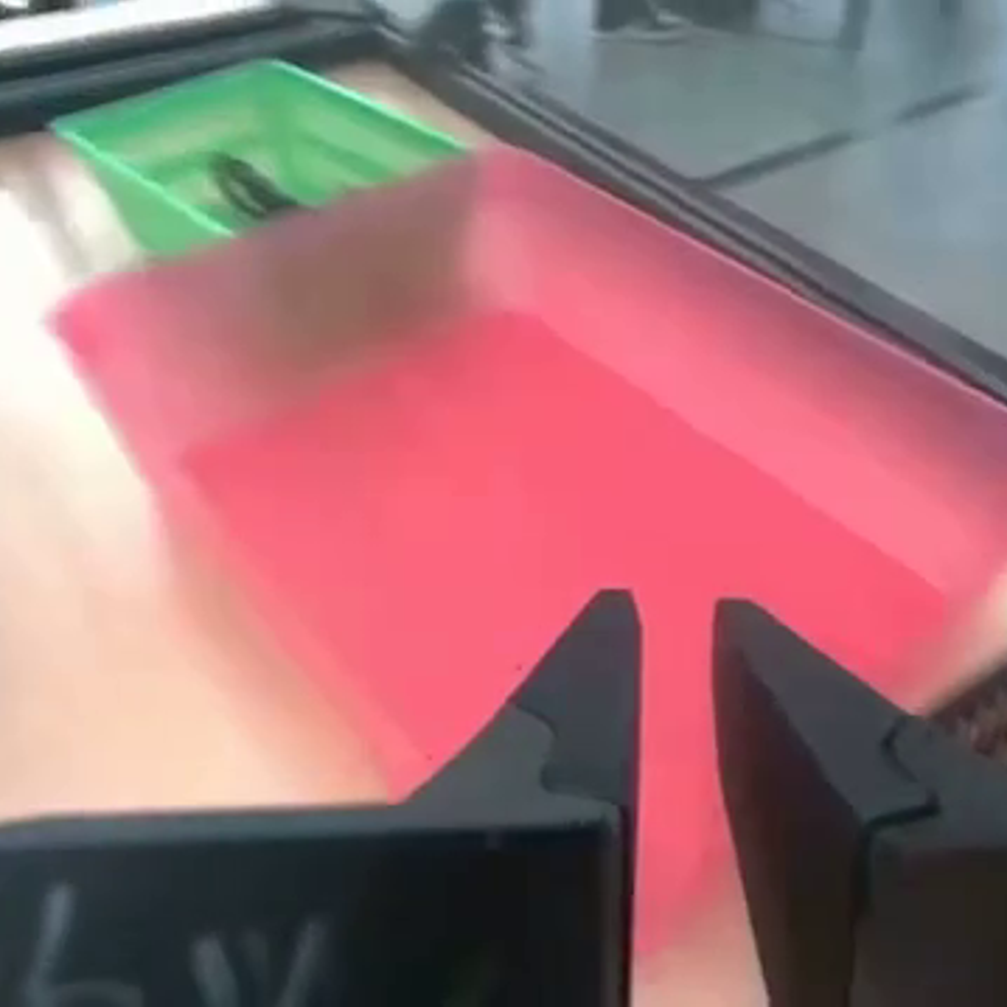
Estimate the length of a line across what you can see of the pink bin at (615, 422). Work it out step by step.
Real size: about 19.1 cm
Edges: (321, 682), (702, 247)
Apparent size = sqrt((702 - 321)^2 + (682 - 247)^2) = 578 px
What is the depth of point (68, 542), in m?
0.297
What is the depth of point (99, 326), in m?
0.283
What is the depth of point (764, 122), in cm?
262.2
